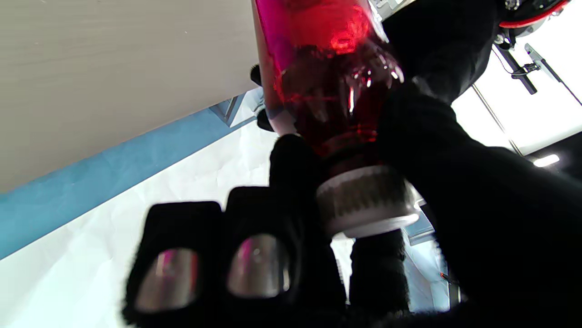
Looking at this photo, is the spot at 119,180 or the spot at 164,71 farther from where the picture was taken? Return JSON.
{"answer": "spot at 119,180"}
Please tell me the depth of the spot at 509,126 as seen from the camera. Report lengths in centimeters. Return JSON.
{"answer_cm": 238.4}
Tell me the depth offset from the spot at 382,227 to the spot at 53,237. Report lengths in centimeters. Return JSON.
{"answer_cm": 31.1}
